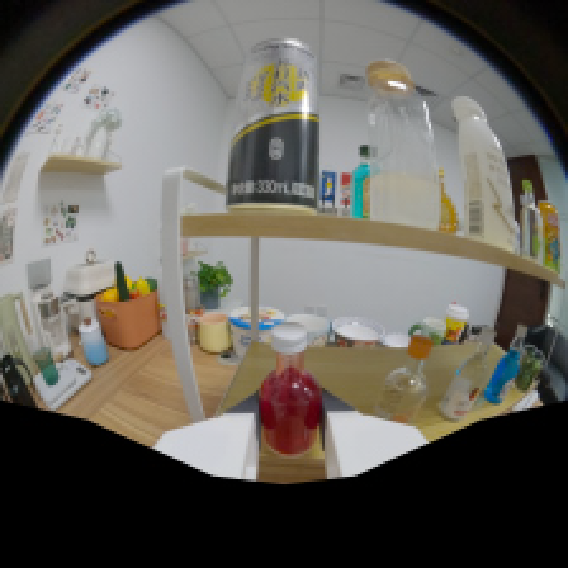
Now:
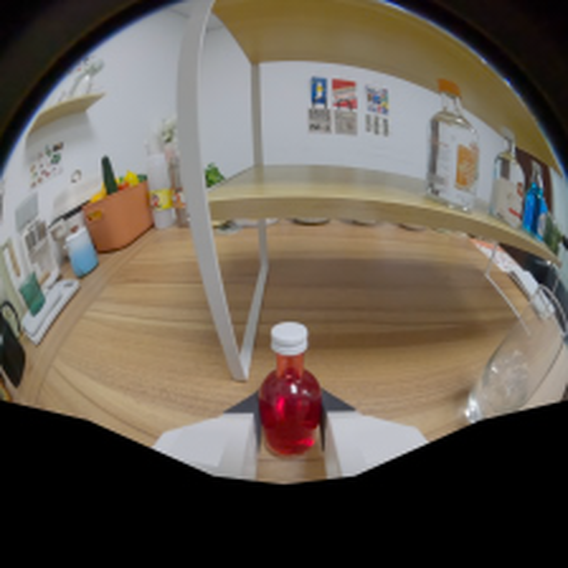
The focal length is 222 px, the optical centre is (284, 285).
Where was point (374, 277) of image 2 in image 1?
hidden
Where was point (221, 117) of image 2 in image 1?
hidden
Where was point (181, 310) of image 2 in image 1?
hidden
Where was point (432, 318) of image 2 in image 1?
hidden
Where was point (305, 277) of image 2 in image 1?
hidden
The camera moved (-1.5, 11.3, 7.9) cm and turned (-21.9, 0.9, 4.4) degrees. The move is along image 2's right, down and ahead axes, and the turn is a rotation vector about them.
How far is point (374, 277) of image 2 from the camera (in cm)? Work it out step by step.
Match in image 1: hidden, so can't triangulate
Depth by eye ~ 32.4 cm
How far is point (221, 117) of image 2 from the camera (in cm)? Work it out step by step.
Match in image 1: hidden, so can't triangulate
Depth by eye ~ 141.1 cm
